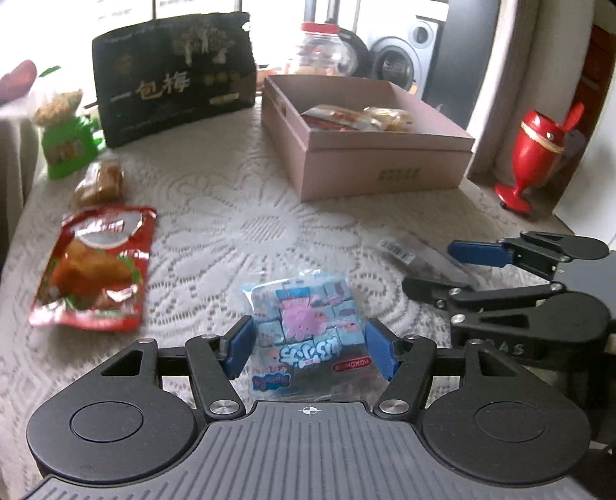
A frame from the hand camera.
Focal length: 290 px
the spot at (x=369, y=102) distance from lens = 386 millimetres
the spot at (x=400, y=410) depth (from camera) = 60 millimetres
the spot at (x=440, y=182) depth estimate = 285 millimetres
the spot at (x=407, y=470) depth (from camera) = 41 millimetres
